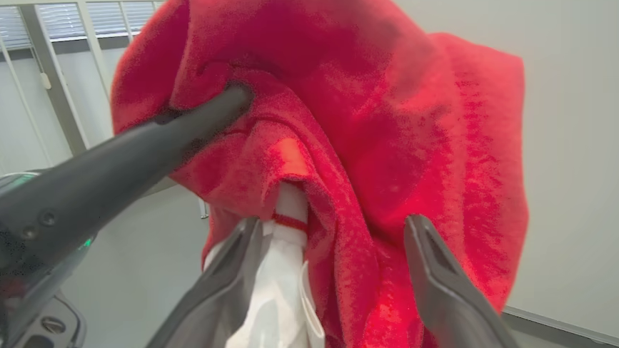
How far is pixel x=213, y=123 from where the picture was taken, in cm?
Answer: 11.6
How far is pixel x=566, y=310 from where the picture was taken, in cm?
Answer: 64.1
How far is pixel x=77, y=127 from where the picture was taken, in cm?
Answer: 218.4
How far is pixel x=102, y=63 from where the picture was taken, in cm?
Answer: 219.3
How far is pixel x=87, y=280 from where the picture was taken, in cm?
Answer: 133.3
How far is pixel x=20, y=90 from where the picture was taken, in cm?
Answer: 194.3
